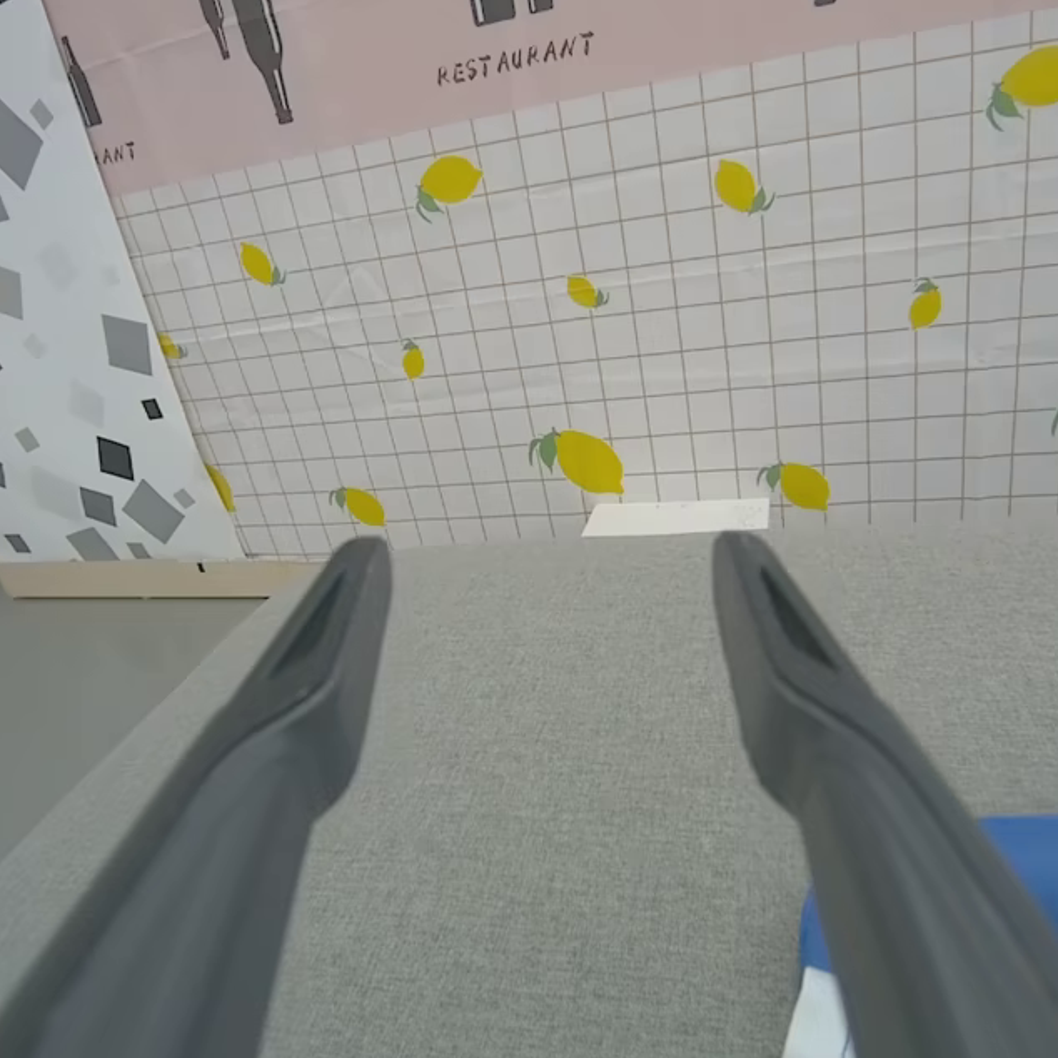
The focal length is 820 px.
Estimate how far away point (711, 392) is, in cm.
94.5
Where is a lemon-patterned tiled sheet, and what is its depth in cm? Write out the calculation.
Position in the image: (835, 279)
Endpoints: (692, 77), (763, 494)
Size in the image = √((763 - 692)² + (494 - 77)²) = 423 px
Physical size ≈ 46.2 cm
Depth = focal length · physical size / size in the image = 820 · 46.2 / 423 = 89.6 cm
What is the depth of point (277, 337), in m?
1.08
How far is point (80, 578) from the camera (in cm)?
143.7
